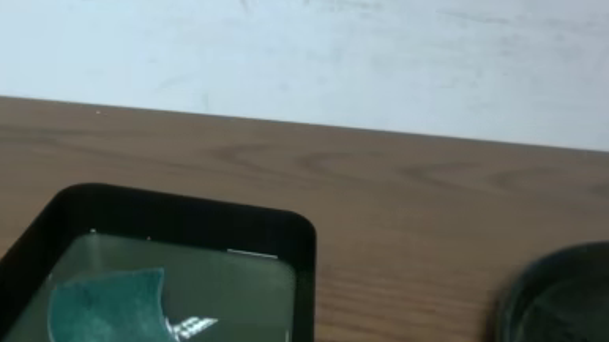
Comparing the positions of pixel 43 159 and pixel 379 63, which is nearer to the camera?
pixel 43 159

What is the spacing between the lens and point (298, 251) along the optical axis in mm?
370

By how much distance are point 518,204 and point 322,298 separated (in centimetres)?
25.6

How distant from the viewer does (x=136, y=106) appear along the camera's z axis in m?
0.594

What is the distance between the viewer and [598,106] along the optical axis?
0.638 meters

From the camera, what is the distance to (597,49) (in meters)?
0.603

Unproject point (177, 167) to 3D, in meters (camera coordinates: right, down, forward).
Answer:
(-0.124, -0.003, 0.488)

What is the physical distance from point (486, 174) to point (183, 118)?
338 millimetres

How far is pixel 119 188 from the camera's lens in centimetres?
36.3

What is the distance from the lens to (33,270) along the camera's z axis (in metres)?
0.311

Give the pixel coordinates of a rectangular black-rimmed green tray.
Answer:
(305, 323)

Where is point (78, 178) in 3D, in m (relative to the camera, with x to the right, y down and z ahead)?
(-0.206, 0.007, 0.444)

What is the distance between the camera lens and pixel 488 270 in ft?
1.370

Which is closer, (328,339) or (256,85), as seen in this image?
(328,339)

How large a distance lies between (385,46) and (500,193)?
0.195m

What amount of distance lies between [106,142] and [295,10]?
0.796 ft

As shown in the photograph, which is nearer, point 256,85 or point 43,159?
point 43,159

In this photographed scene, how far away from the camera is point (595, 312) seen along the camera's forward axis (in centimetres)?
38.3
